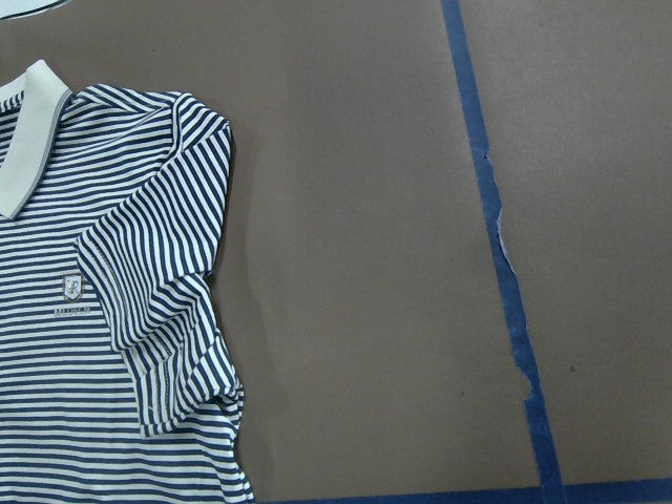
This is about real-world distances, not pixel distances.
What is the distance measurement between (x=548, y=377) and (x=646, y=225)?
89 millimetres

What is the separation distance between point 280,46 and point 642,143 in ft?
0.74

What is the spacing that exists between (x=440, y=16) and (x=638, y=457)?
26.0 centimetres

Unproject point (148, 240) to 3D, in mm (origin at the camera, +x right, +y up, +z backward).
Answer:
(-125, 6, -321)

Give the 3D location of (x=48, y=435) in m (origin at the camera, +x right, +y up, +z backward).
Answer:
(-0.200, -0.128, -0.336)

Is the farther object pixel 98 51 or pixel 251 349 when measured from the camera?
pixel 98 51

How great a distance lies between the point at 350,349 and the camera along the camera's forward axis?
0.28 m

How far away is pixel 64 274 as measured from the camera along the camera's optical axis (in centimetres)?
35.7

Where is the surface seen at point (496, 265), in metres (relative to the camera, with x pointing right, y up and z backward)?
(0.085, -0.008, -0.259)

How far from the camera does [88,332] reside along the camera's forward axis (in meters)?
0.34

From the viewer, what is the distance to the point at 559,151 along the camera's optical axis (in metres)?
0.26

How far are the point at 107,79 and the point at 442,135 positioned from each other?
0.27 m

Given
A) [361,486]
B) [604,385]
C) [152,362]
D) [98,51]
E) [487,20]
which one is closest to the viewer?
[604,385]

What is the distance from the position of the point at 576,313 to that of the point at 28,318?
36.9 centimetres

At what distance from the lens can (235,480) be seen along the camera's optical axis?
0.28 meters

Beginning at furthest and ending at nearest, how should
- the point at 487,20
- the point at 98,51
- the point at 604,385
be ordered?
the point at 98,51 → the point at 487,20 → the point at 604,385

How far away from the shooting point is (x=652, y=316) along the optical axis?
231mm

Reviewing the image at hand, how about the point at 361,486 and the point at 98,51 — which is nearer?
the point at 361,486

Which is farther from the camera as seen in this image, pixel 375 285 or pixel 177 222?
pixel 177 222

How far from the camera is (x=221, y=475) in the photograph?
0.28 meters

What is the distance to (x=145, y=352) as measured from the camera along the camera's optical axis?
0.32 m

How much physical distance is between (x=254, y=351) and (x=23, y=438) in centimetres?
19.2

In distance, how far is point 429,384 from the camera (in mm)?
260
